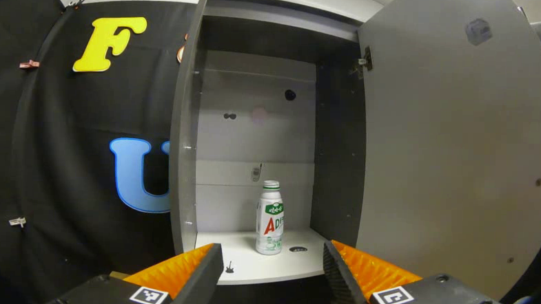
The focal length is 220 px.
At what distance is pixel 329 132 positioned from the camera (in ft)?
1.983

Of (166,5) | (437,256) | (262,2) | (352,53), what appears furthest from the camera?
(166,5)

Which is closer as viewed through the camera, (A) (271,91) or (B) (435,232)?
(B) (435,232)

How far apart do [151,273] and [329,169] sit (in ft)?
1.807

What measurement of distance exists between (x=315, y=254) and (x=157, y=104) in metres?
0.742

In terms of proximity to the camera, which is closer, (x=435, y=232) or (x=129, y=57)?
(x=435, y=232)

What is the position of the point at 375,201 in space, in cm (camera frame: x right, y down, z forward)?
(20.9, 11.3, 39.5)

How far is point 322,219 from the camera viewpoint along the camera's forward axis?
0.610 m

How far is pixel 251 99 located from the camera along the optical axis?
641 mm

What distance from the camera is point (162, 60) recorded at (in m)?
0.713

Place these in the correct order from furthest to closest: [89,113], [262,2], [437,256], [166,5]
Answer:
[166,5]
[89,113]
[262,2]
[437,256]

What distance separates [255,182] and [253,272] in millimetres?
310

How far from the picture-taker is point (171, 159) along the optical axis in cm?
31.0

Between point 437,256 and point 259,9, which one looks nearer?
point 437,256

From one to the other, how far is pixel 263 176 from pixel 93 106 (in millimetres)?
696

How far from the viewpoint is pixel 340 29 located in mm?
424

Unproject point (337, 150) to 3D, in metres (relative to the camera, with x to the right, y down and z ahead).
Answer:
(0.174, -0.004, 0.555)

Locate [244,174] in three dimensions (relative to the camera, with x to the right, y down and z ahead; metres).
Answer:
(-0.076, 0.075, 0.638)

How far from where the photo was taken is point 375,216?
0.388 metres

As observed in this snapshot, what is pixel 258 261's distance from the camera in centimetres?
45.0

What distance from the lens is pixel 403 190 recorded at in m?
0.326

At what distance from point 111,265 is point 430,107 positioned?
117.7 centimetres

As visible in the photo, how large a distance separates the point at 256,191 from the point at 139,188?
42.7 cm
